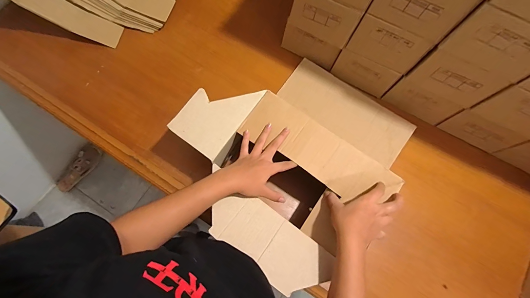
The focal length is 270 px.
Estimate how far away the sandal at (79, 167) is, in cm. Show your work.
Opposite edges: (96, 146), (62, 191)
True size ≈ 29.0 cm
Apparent size = sqrt((96 - 62)^2 + (191 - 146)^2) = 56 px
Depth = focal length * true size / apparent size = 270 * 29.0 / 56 = 139.8 cm
